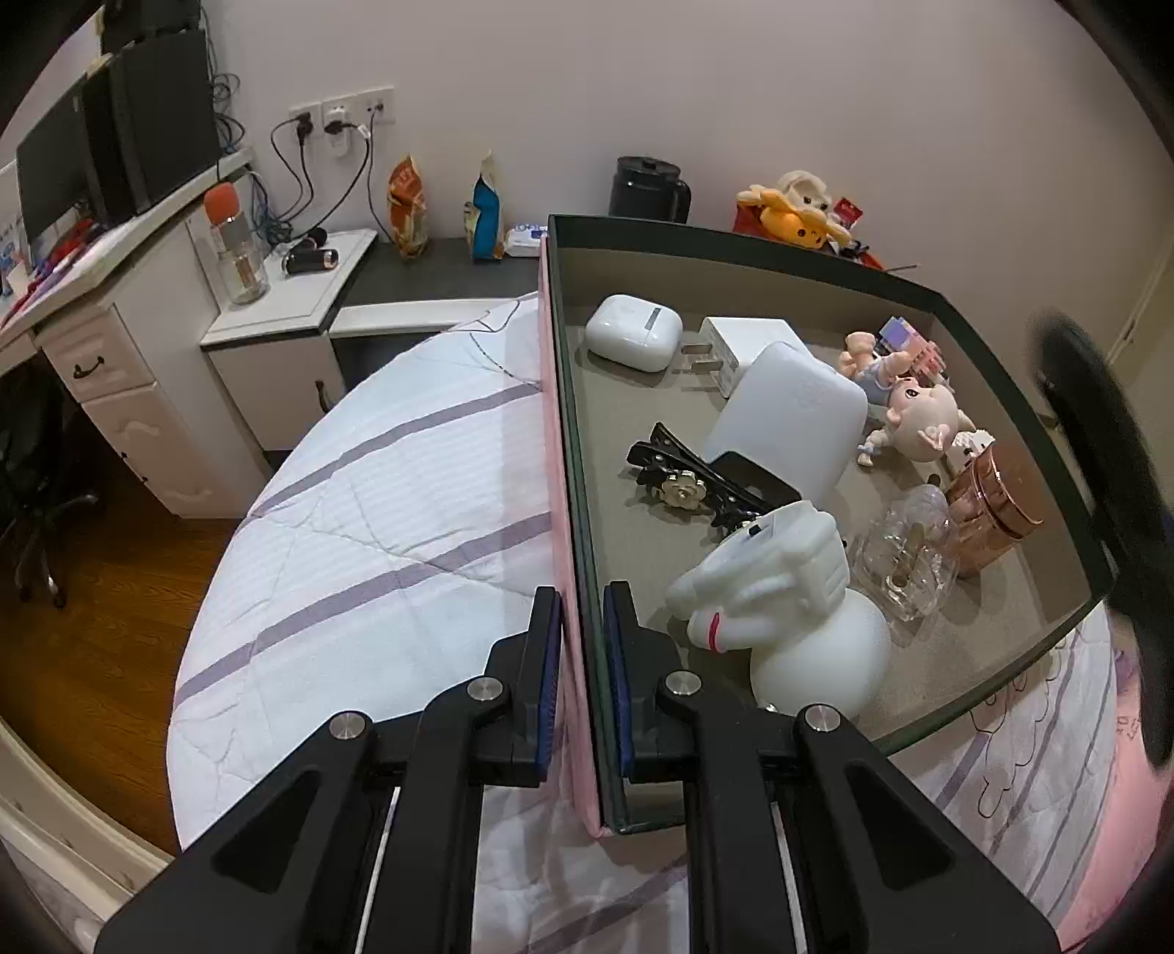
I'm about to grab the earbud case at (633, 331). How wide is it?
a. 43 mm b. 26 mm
a.

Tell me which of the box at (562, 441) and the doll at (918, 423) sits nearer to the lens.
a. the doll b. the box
b.

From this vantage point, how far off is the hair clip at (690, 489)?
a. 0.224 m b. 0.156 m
b.

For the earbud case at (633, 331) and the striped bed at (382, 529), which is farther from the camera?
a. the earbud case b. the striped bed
a.

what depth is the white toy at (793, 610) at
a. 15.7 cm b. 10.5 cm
b.

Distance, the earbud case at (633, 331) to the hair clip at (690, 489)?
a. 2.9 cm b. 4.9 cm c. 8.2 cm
c.

